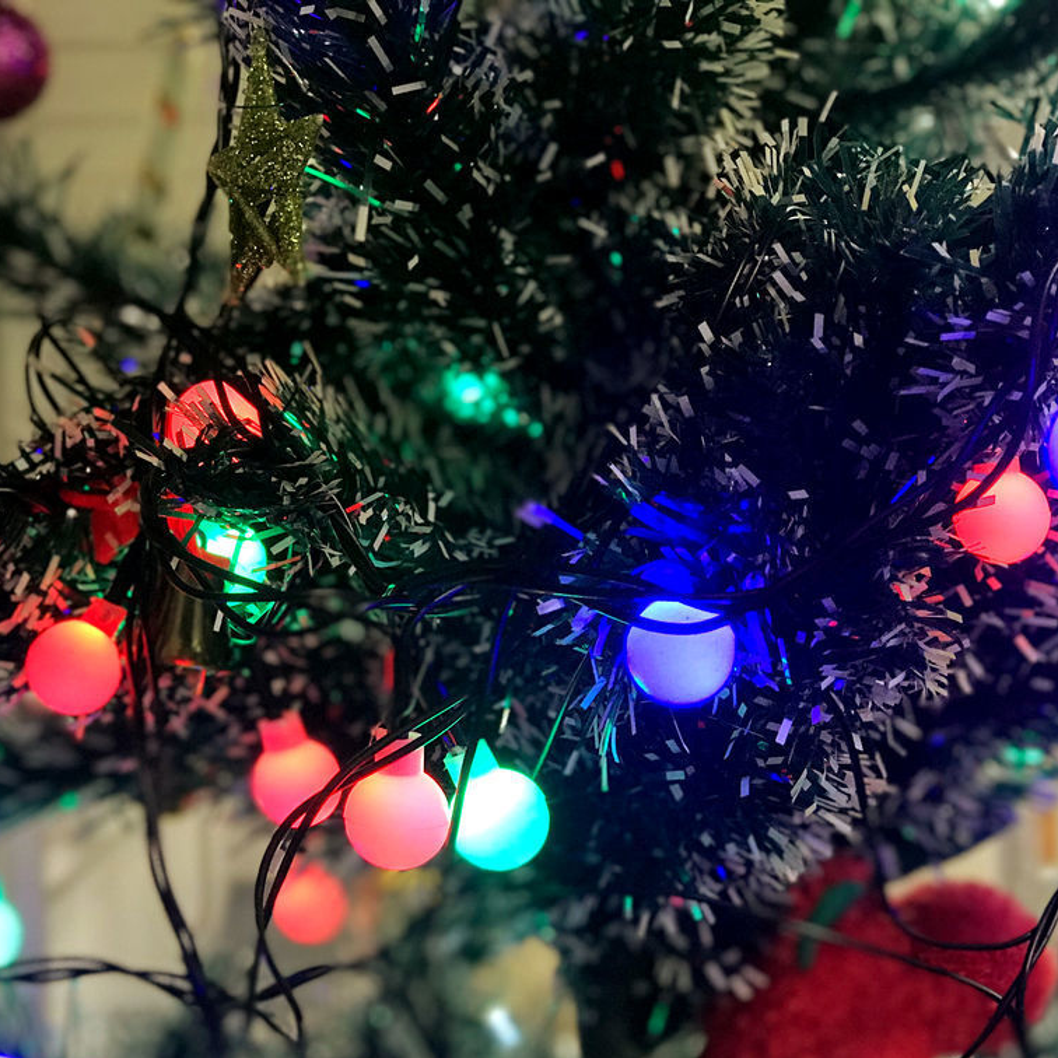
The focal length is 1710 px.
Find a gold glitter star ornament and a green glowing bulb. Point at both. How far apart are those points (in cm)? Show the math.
Gold glitter star ornament: at (263, 178), depth: about 28.8 cm
Green glowing bulb: at (500, 813), depth: about 29.2 cm
Difference in the image plane: about 11.5 cm
Depth difference = 29.2 - 28.8 = 0.4 cm
Straight-line distance = sqrt(difference in the image plane^2 + depth difference^2) = sqrt(11.5^2 + 0.4^2) = 11.5 cm
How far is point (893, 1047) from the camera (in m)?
0.405
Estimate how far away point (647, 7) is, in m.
0.333
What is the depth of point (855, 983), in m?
0.411
